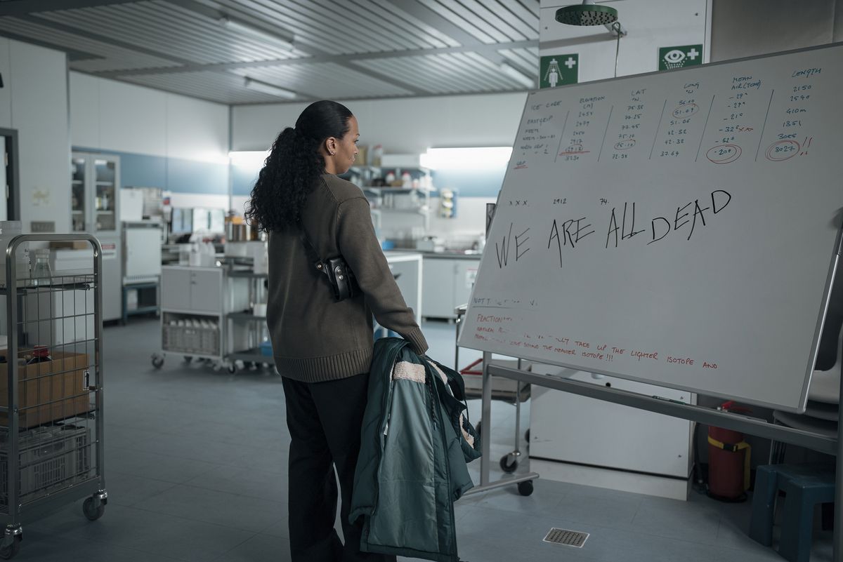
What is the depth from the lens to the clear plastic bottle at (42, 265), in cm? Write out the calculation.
Opposite edges: (39, 248), (41, 286)
Actual size parallel to the image plane ≈ 14.6 cm
Size in pixels = sqrt((41 - 39)^2 + (286 - 248)^2) = 38 px
Focal length ≈ 700 px
Depth = focal length * actual size / size in pixels = 700 * 14.6 / 38 = 268.9 cm
